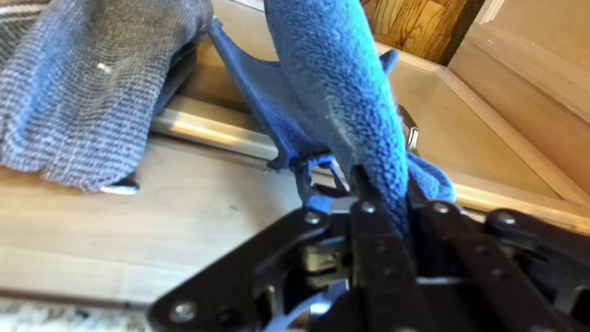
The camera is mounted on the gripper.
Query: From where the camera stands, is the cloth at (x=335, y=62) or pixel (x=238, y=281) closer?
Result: Pixel (x=238, y=281).
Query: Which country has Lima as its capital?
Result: Peru
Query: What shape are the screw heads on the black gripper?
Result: Round
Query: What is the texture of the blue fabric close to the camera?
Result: It looks soft and fuzzy, like terry cloth.
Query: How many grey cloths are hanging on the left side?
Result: There is one grey cloth on the left.
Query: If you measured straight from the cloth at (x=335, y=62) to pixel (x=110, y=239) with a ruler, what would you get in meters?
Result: ~0.135 m
